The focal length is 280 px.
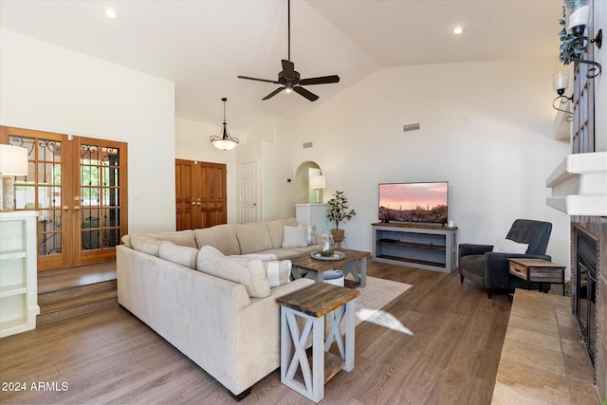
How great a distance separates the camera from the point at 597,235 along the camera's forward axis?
4.87ft

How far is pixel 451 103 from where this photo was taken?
517cm

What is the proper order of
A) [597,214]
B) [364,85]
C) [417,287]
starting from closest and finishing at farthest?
[597,214]
[417,287]
[364,85]

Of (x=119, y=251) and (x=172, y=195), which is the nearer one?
(x=119, y=251)

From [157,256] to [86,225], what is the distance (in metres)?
2.42

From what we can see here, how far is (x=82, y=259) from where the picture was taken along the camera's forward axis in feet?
13.9

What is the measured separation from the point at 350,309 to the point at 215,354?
99 cm

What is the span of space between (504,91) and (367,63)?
241cm

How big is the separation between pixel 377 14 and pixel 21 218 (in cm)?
478

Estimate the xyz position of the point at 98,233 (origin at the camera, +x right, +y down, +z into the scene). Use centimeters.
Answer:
(-319, 49, 438)

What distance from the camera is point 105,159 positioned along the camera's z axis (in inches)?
173

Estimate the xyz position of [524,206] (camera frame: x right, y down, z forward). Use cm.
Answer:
(360, 6, 460)

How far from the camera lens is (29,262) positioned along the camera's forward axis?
2830 millimetres

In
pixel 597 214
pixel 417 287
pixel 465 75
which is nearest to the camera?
pixel 597 214

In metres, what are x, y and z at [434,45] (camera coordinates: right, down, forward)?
(2.06, -2.46, 4.40)

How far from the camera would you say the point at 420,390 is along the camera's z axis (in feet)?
6.34

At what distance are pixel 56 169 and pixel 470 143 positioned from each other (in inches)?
260

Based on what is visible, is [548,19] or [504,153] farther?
[504,153]

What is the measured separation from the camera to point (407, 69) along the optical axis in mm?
5578

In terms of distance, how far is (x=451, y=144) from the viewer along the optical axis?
17.0 ft

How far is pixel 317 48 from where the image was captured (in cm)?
476

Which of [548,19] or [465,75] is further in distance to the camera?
[465,75]

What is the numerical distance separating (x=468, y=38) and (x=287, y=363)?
187 inches
